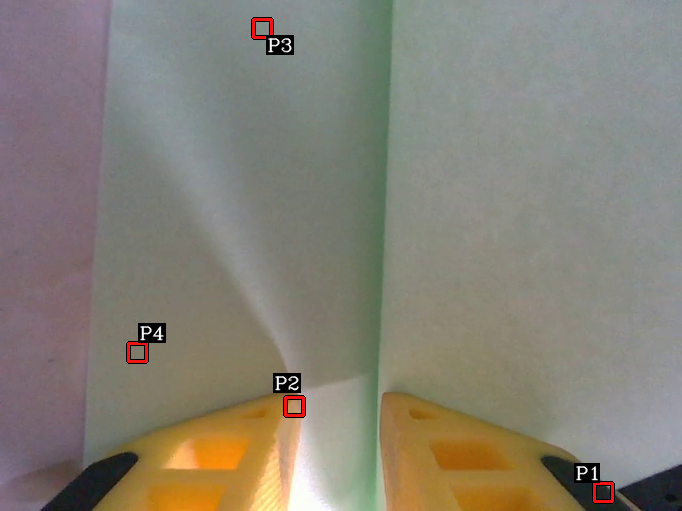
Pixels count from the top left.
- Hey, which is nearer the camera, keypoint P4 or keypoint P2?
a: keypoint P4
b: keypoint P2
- a: keypoint P4
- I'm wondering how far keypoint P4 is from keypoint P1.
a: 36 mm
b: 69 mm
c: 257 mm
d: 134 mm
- b: 69 mm
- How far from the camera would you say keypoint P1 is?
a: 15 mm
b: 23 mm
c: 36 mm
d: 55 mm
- d: 55 mm
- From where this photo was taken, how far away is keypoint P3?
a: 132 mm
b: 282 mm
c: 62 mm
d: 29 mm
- c: 62 mm
